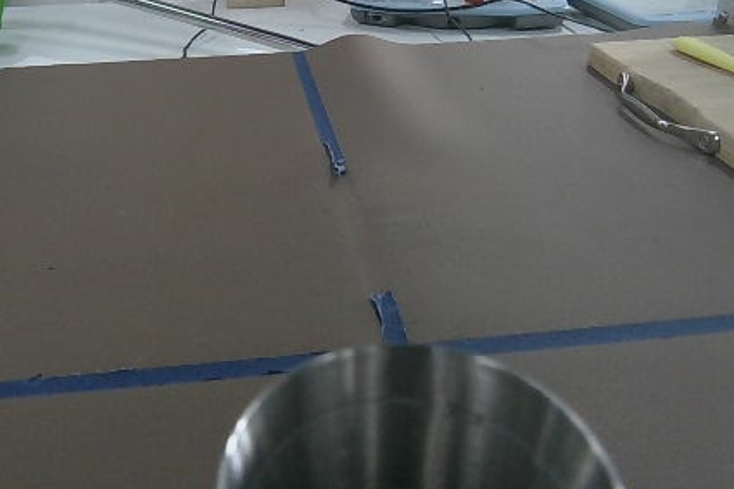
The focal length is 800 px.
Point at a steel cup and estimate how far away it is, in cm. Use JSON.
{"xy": [420, 457], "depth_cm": 17.0}
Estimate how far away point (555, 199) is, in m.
0.410
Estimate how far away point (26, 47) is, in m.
1.081
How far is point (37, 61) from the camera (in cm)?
101.9
